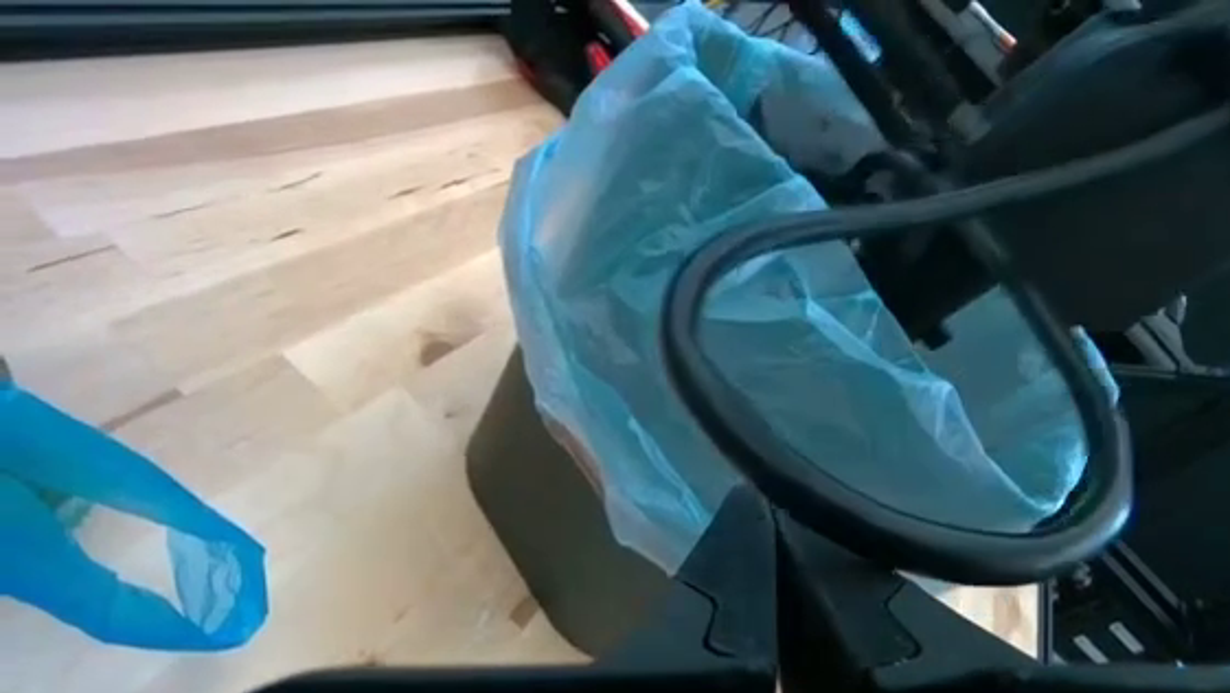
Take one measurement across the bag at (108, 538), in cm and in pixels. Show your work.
Physical size ≈ 5.0 cm
Edge pixels: (63, 620), (151, 463)
Size in pixels = √((151 - 63)² + (620 - 463)²) = 180 px
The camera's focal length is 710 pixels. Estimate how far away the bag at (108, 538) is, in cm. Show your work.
Distance = focal length · physical size / size in pixels = 710 · 5.0 / 180 = 19.7 cm
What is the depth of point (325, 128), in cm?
44.0
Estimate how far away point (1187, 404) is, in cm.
69.0
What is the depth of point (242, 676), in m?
0.261
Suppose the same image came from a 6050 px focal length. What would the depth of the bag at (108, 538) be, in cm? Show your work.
Distance = focal length · physical size / size in pixels = 6050 · 5.0 / 180 = 168.1 cm
